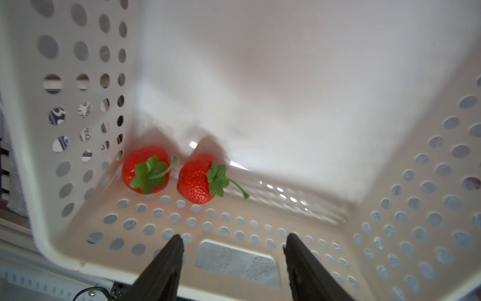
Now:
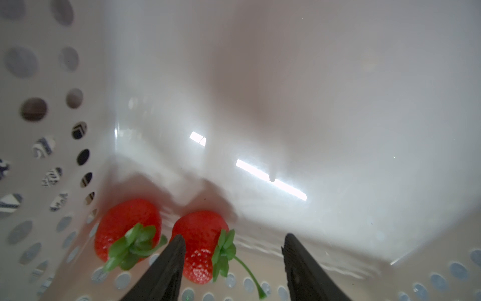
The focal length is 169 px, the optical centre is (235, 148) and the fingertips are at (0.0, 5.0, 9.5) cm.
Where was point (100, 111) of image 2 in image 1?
[133, 68]
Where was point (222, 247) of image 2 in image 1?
[216, 175]
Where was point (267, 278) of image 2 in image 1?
[256, 219]
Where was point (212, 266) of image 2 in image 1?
[211, 189]
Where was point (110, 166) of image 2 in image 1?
[134, 120]
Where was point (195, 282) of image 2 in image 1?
[196, 202]
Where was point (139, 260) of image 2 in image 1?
[154, 190]
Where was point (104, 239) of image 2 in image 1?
[130, 166]
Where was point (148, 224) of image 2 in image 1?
[162, 161]
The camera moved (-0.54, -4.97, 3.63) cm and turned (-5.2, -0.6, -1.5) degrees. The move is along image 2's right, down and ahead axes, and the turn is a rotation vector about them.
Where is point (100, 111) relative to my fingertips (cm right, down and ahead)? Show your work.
Match in image 1: (133, 68)
Lens distortion: small, but non-square pixels can throw off triangulation
Depth ~ 8.5 cm
Right of the camera ~ -6.8 cm
Down from the camera ~ -1.7 cm
Offset = (right, down, depth) - fingertips = (-6.8, -1.7, 8.5) - (0.0, 5.0, 9.5) = (-6.8, -6.7, -1.0) cm
Between the fingers? no
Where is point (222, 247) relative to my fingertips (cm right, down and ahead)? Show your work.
Match in image 1: (216, 175)
Lens distortion: small
Without the rotation = (216, 175) rotated by (5.2, 0.6, 1.5) degrees = (217, 159)
Parallax in y = 159 - 247 = -88 px
Pixels from centre = 159 - 148 = 11 px
Depth = (focal length * move down - pixels from centre * move ahead) / parallax = (169 * (-4.97) - 11 * 3.63) / (-88) = (-839.93 - 39.93) / (-88) = -879.86 / (-88) = 10.0 cm
Right of the camera ~ -0.8 cm
Down from the camera ~ 5.5 cm
Offset = (right, down, depth) - fingertips = (-0.8, 5.5, 10.0) - (0.0, 5.0, 9.5) = (-0.8, 0.5, 0.5) cm
Between the fingers? yes
